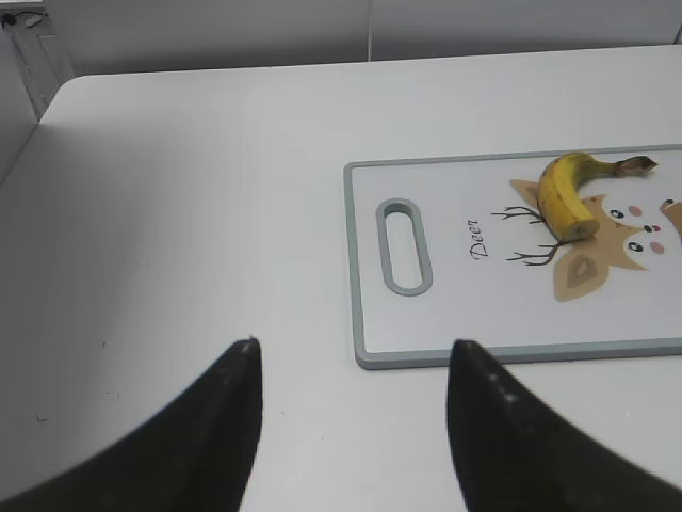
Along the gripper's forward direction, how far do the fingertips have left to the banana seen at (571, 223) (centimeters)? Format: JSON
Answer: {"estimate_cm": 30.6}
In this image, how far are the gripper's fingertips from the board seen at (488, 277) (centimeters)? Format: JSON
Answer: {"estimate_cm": 32.9}
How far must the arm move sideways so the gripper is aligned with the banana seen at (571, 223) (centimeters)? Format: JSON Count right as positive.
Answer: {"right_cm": 18.2}
